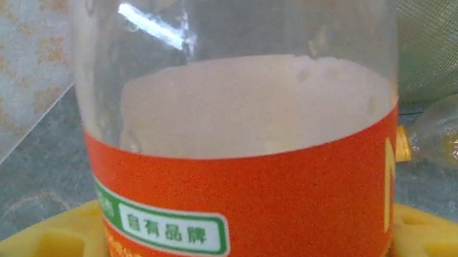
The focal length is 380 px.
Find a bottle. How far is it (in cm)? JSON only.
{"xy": [236, 39], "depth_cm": 5.3}
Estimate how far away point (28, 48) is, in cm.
65.3
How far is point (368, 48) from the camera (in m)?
0.060
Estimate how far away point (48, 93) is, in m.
0.698
